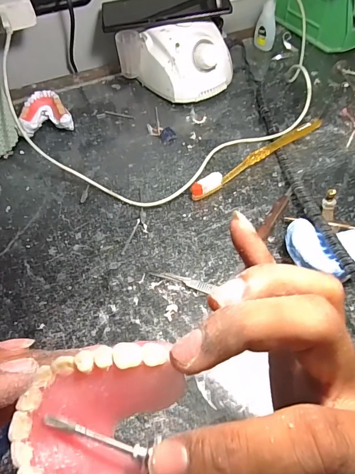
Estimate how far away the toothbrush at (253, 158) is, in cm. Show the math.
Edges: (191, 195), (321, 122)
Physical span across the view ≈ 17.1 cm
Span in pixels = √((321 − 191)² + (195 − 122)²) = 149 px
Focal length ≈ 350 px
Distance = focal length × physical span ÷ span in pixels = 350 × 17.1 ÷ 149 = 40.2 cm
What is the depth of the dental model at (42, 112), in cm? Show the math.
Edges: (18, 119), (72, 119)
Physical span across the view ≈ 6.8 cm
Span in pixels = 72 − 18 = 54 px
Distance = focal length × physical span ÷ span in pixels = 350 × 6.8 ÷ 54 = 44.1 cm
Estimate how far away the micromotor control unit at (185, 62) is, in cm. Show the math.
Edges: (139, 64), (232, 64)
Physical span across the view ≈ 12.3 cm
Span in pixels = 232 − 139 = 93 px
Distance = focal length × physical span ÷ span in pixels = 350 × 12.3 ÷ 93 = 46.3 cm
